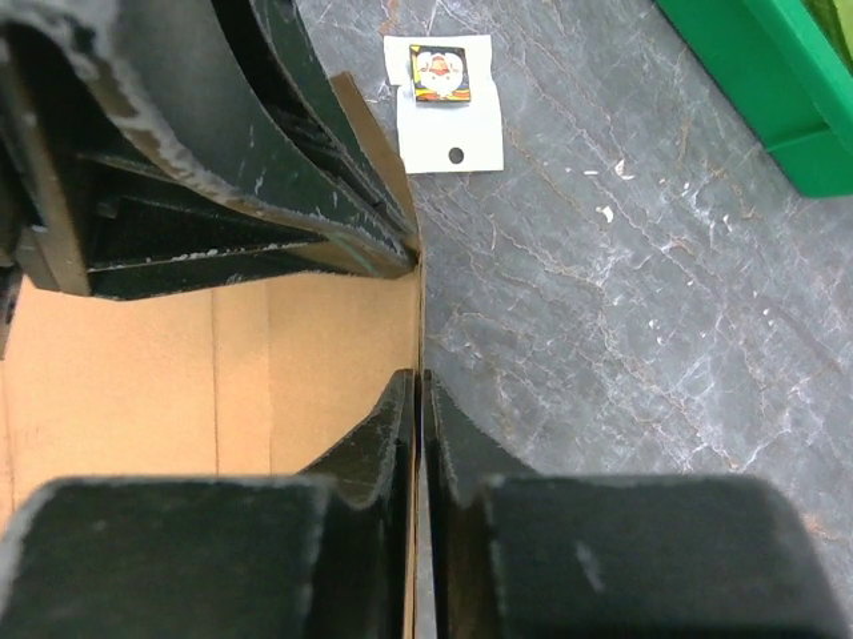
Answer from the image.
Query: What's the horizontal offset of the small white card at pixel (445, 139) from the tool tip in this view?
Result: 1.4cm to the right, approximately.
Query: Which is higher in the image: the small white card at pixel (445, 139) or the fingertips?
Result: In the image, the small white card at pixel (445, 139) appears higher than the fingertips.
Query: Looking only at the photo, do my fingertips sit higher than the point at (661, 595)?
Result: Yes.
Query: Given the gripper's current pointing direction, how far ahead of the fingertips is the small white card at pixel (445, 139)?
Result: 13.8cm ahead.
